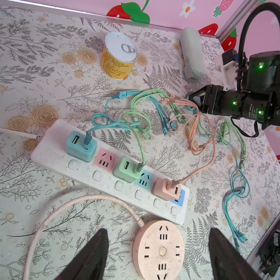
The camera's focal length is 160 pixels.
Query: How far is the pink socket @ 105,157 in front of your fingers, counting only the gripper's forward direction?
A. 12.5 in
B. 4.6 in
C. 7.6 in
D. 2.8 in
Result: C
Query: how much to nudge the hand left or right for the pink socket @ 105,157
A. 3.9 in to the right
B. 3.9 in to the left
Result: B
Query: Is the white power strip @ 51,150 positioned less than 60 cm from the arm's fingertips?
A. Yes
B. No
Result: A
